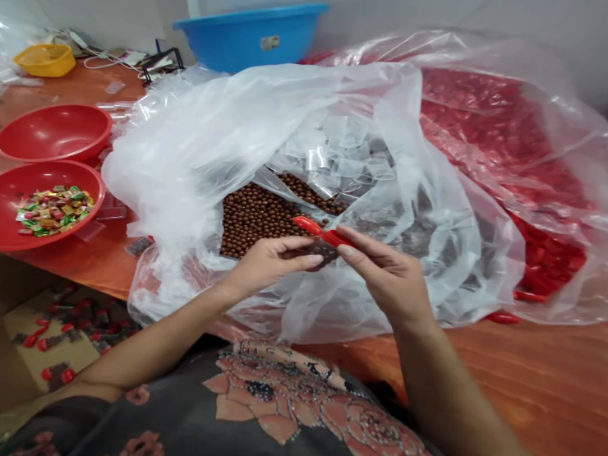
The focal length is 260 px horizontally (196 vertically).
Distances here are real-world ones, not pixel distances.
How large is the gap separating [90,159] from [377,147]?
0.594 m

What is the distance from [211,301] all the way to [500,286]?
0.387 m

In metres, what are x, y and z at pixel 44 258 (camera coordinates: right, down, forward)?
(-0.500, 0.081, 0.397)

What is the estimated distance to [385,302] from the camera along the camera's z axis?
0.287 meters

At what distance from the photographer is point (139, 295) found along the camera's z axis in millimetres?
357

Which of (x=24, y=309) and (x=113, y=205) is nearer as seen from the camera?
(x=113, y=205)

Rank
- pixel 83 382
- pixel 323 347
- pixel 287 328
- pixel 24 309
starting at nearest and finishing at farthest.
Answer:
1. pixel 83 382
2. pixel 287 328
3. pixel 323 347
4. pixel 24 309

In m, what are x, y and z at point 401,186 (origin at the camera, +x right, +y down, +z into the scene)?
(0.143, -0.085, 0.450)

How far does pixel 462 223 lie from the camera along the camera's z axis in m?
0.408

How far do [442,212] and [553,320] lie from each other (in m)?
0.289

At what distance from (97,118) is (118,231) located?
372 millimetres

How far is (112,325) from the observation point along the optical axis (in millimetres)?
660

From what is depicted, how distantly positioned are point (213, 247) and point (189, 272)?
0.071 metres

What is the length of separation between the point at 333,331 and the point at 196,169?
337 mm

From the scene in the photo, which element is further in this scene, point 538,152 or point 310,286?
point 538,152

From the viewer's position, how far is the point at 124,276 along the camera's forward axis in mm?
402

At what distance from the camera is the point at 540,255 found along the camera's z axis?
1.794 ft

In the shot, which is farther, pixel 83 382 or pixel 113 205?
pixel 113 205

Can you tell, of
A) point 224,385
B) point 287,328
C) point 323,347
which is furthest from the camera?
point 323,347

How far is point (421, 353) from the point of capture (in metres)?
0.301

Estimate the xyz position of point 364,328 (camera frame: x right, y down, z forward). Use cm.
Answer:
(7.2, 17.1, 36.8)

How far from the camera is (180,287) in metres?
0.352

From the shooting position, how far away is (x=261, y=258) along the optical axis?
0.282 m
